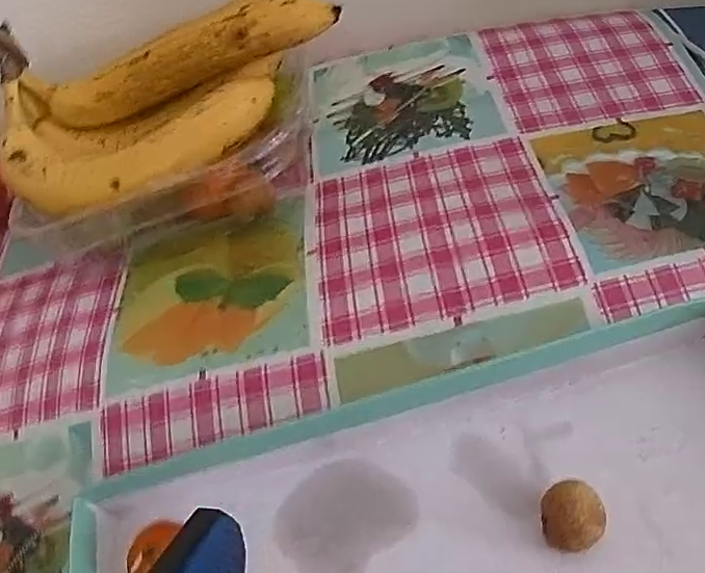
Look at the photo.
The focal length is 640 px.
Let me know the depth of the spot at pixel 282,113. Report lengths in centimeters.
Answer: 33 cm
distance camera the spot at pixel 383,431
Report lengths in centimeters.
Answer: 26 cm
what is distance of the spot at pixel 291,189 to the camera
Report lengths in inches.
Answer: 14 in
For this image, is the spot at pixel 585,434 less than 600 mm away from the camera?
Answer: Yes
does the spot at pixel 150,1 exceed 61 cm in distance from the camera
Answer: No
